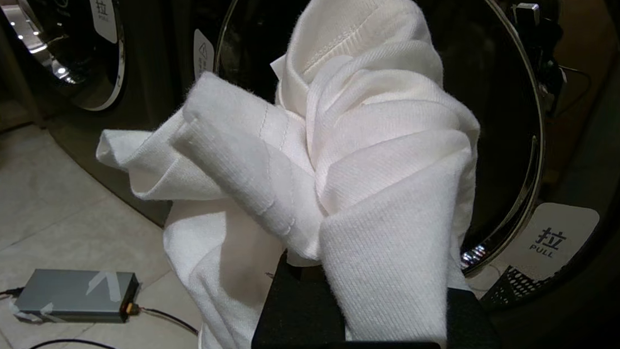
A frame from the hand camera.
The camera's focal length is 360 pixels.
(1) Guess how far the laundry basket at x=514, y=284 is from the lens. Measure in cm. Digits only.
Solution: 38.4
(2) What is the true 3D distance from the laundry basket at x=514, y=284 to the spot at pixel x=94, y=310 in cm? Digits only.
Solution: 78.9
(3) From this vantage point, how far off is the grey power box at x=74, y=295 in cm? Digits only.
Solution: 77.9
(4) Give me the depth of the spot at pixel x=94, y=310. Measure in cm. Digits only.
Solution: 75.9
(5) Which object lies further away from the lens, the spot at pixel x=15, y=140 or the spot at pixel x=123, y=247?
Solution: spot at pixel x=15, y=140
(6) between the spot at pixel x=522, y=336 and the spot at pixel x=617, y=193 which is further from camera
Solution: spot at pixel x=522, y=336
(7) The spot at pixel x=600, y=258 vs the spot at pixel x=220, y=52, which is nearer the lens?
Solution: spot at pixel x=600, y=258
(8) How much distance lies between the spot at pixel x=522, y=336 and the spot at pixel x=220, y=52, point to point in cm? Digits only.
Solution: 52.4
